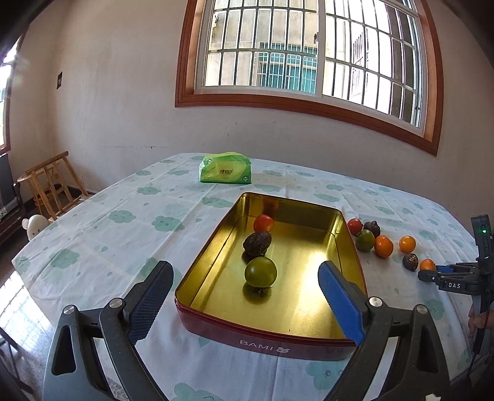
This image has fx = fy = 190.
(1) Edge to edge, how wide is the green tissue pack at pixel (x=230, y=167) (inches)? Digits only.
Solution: 3.1
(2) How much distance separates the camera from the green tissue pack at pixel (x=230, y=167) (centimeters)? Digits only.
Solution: 47.4
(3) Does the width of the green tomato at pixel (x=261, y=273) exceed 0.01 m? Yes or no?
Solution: yes
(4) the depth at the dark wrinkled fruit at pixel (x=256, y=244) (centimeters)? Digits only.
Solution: 24.5
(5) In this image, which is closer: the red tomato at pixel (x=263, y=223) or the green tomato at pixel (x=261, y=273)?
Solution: green tomato
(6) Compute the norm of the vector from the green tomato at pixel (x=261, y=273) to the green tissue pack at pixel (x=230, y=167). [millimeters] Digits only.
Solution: 332
